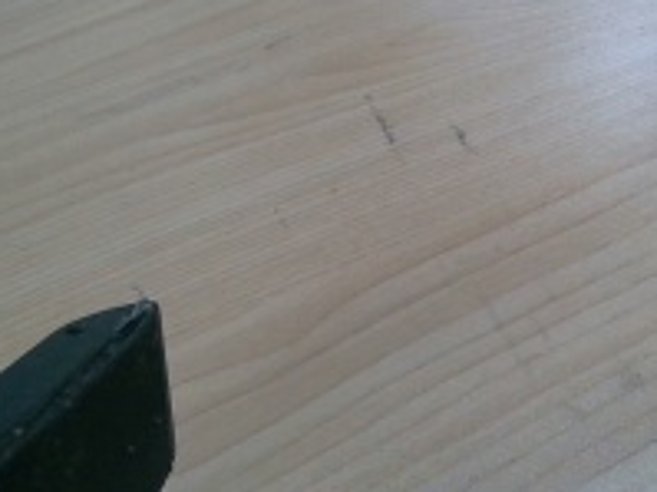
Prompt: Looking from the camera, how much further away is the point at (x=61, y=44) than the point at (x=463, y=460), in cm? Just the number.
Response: 17.3

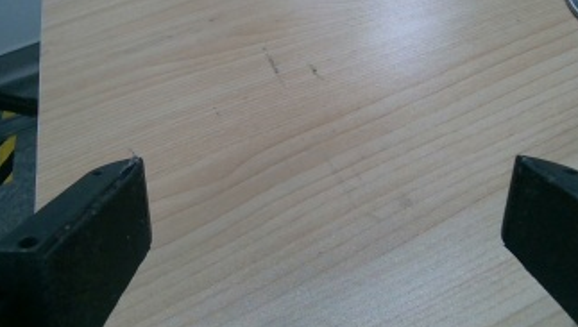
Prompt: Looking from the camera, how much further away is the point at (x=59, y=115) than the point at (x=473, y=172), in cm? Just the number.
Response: 6.2

